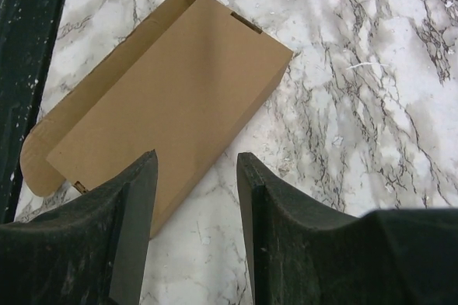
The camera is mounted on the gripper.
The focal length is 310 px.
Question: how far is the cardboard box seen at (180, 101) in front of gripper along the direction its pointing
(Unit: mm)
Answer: about 75 mm

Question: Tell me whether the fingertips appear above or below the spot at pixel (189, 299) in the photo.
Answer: above

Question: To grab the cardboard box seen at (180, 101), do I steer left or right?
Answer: left

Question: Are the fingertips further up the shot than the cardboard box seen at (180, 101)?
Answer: no

